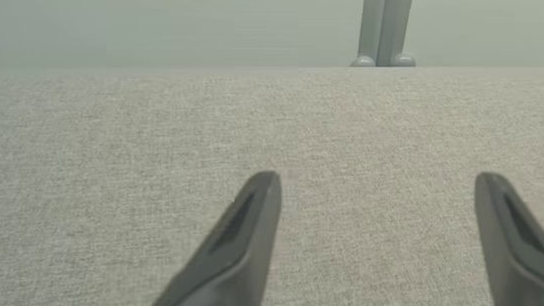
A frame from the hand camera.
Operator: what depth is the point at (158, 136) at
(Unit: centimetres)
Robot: approximately 27.7 cm
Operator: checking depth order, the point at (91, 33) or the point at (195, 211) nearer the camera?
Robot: the point at (195, 211)
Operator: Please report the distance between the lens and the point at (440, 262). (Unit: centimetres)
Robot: approximately 19.9 cm
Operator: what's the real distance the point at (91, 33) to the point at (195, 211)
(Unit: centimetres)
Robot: approximately 47.9 cm
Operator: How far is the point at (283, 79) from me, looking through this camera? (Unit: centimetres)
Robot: approximately 36.1 cm
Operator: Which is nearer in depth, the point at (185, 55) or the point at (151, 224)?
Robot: the point at (151, 224)
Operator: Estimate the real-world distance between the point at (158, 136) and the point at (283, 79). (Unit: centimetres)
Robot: approximately 11.7 cm
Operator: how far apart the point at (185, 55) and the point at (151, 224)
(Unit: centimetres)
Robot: approximately 47.7 cm
